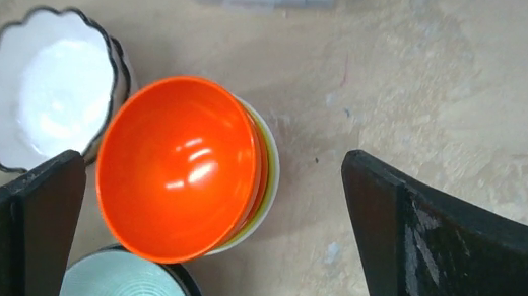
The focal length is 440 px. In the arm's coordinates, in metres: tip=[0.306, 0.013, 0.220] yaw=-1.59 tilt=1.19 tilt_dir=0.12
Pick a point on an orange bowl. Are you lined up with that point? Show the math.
Orange bowl: at (179, 162)
Going straight down, the gripper lands at: (301, 202)
Offset right in the picture ≈ -0.071 m
Offset up in the picture ≈ 0.023 m
Picture right, in the arm's axes = (cos(yaw), sin(yaw)) = (cos(-1.59), sin(-1.59)) = (-0.019, -1.000)
Picture up, in the arm's axes = (-sin(yaw), cos(yaw)) = (1.000, -0.019)
Move = offset right * picture right + offset up * picture up = -0.071 * (-0.019, -1.000) + 0.023 * (1.000, -0.019) = (0.024, 0.071) m
Target = tip + move = (0.306, 0.013) + (0.024, 0.071) = (0.330, 0.084) m
Length of the move = sqrt(0.024^2 + 0.071^2) = 0.075 m
Lined up (within 0.02 m)? 0.075 >= 0.02, so no
